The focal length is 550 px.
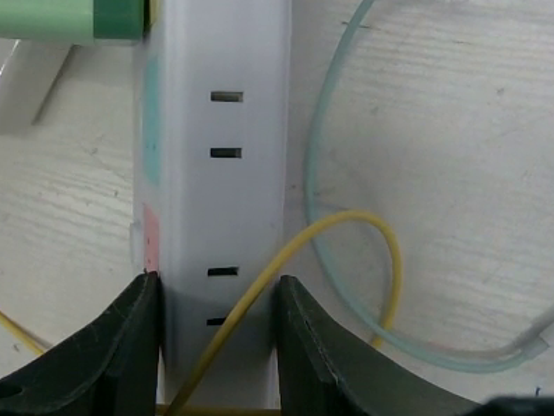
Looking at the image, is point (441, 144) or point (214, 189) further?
point (441, 144)

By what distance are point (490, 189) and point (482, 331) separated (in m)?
0.05

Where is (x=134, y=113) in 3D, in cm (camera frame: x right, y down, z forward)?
(-5.1, -3.4, 19.5)

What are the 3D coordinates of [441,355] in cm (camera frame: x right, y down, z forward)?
(5.9, 5.3, 20.2)

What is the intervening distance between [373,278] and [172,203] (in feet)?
0.32

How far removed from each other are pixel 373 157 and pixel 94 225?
11.3 cm

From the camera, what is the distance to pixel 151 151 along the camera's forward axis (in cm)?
14.0

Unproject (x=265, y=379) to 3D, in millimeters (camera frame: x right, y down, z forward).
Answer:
(-3, 44, 142)

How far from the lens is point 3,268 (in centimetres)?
23.0

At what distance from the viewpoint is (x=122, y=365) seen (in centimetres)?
8.5

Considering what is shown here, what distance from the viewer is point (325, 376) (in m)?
0.08

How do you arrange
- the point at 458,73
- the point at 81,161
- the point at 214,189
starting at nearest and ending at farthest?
the point at 214,189, the point at 458,73, the point at 81,161

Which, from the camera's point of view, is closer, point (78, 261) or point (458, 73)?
point (458, 73)

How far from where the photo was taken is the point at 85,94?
211 millimetres

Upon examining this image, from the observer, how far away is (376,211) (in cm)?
19.8

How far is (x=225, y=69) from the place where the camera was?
0.13 metres

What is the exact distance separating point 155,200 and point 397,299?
0.339 ft

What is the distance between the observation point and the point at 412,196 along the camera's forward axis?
0.641 ft

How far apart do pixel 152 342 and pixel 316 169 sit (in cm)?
10.1

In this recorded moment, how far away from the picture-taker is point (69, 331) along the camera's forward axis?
9.01 inches

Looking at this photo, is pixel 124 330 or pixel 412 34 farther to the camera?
pixel 412 34

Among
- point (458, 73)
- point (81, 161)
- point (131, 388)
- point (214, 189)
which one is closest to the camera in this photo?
point (131, 388)

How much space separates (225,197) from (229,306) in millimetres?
27
